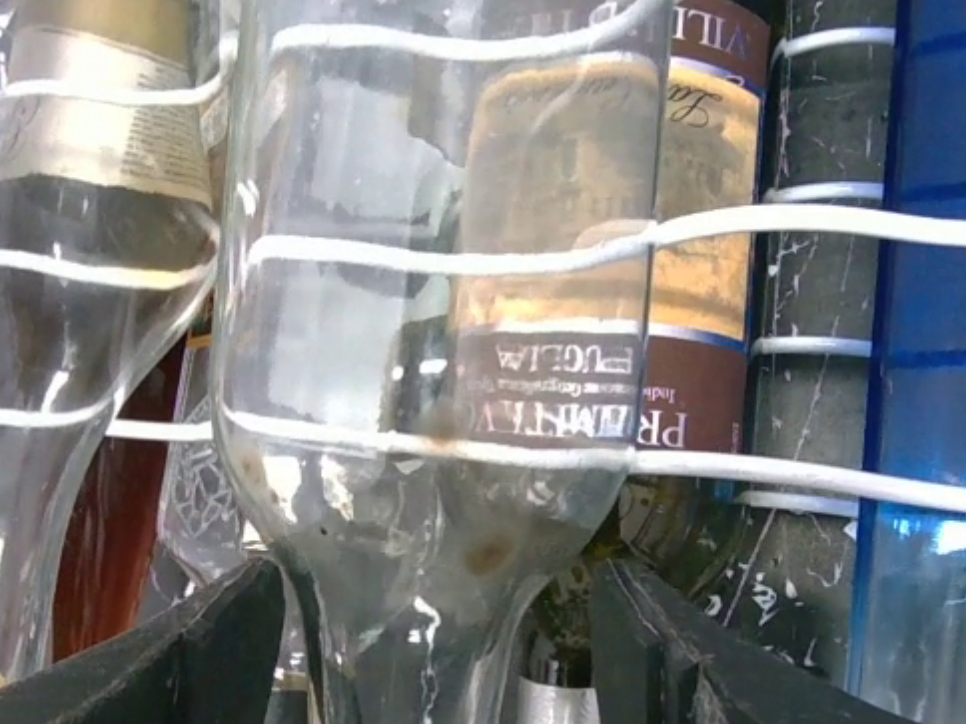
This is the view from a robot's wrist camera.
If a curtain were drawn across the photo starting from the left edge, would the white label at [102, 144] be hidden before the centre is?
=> Yes.
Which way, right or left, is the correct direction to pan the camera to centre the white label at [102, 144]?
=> Left.
